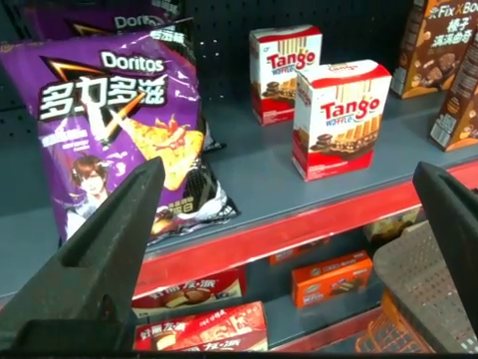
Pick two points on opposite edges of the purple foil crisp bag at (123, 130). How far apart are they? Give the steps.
True span ≈ 16.0 cm
Edges: (42, 154), (199, 108)
Span in the image = sqrt((199 - 42)^2 + (154 - 108)^2) = 164 px
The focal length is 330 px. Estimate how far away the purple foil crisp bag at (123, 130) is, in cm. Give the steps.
Distance = focal length * true span / span in the image = 330 * 16.0 / 164 = 32.2 cm
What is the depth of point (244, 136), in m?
0.520
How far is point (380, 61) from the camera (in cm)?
66.0
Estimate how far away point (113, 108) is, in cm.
31.6
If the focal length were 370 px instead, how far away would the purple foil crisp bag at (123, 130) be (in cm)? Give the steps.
Distance = focal length * true span / span in the image = 370 * 16.0 / 164 = 36.1 cm
